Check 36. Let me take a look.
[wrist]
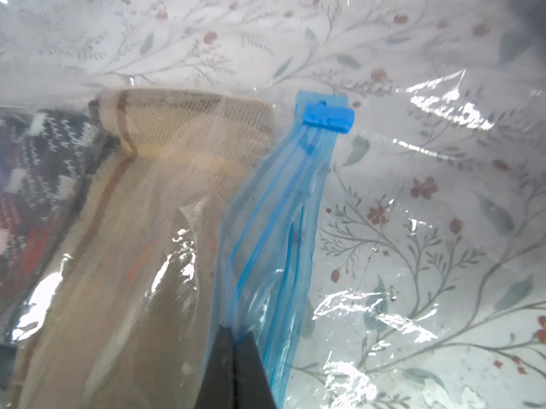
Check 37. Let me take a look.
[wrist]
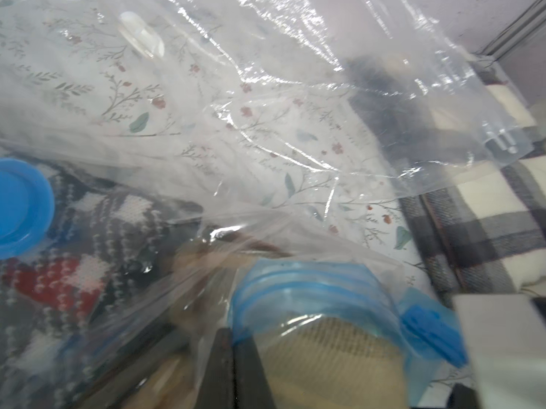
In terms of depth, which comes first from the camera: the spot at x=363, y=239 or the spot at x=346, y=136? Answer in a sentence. Of the spot at x=346, y=136 and the spot at x=363, y=239, the one nearer the lens is the spot at x=363, y=239.
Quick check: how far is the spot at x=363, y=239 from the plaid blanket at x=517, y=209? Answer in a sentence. The Euclidean distance from the spot at x=363, y=239 to the plaid blanket at x=517, y=209 measures 0.206 m.
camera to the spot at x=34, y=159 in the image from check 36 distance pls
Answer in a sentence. The camera is separated from the spot at x=34, y=159 in the image from check 36 by 0.161 m.
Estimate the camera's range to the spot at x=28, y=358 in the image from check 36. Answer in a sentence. Measured from the camera, the spot at x=28, y=358 in the image from check 36 is 0.126 m away.
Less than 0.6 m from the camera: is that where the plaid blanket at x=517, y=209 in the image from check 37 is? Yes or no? yes
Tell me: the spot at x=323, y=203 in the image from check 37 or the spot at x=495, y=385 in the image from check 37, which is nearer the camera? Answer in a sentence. In the depth comparison of the spot at x=323, y=203 in the image from check 37 and the spot at x=495, y=385 in the image from check 37, the closer one is the spot at x=495, y=385 in the image from check 37.
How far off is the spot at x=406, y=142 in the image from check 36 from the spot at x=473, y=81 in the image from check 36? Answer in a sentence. The vector from the spot at x=473, y=81 in the image from check 36 to the spot at x=406, y=142 in the image from check 36 has a length of 0.063 m.
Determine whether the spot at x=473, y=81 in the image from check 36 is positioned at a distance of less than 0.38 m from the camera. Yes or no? yes
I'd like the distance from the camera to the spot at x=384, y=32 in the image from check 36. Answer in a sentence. The image puts the spot at x=384, y=32 in the image from check 36 at a depth of 0.215 m.
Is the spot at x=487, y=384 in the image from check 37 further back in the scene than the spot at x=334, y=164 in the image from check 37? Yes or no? no
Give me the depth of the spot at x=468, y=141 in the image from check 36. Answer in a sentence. Relative to the camera, the spot at x=468, y=141 in the image from check 36 sits at a depth of 0.186 m.
